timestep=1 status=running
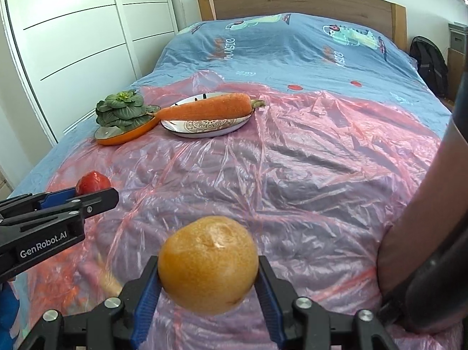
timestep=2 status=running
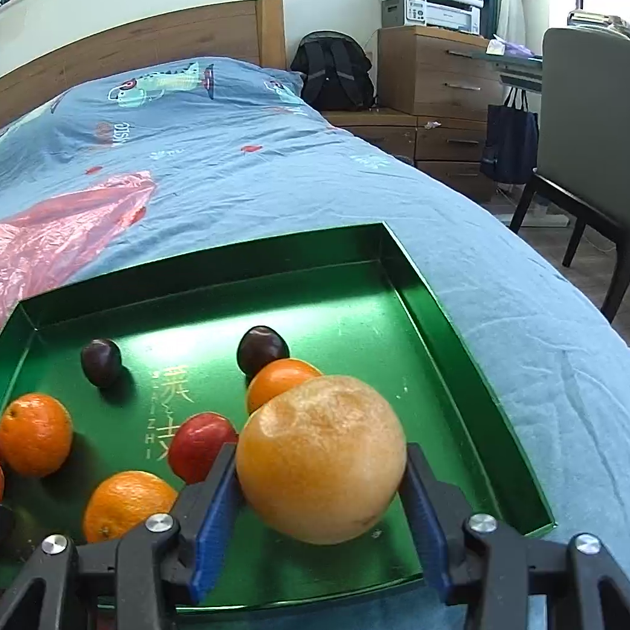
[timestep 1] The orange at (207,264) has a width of 47 millimeters.
